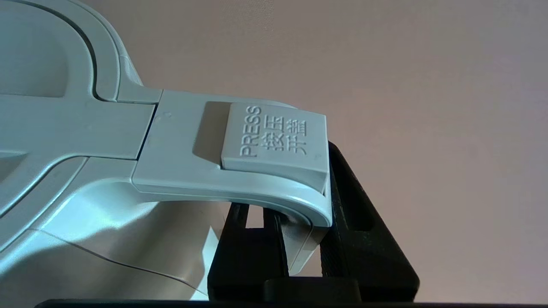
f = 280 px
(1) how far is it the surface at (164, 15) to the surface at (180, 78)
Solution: Somewhere around 0.06 m.
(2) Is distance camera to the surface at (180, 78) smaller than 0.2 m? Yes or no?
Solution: no
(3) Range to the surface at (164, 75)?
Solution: It's 0.29 m away.
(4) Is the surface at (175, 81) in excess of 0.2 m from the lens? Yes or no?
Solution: yes
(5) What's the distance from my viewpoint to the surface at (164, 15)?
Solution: About 0.24 m from the camera.
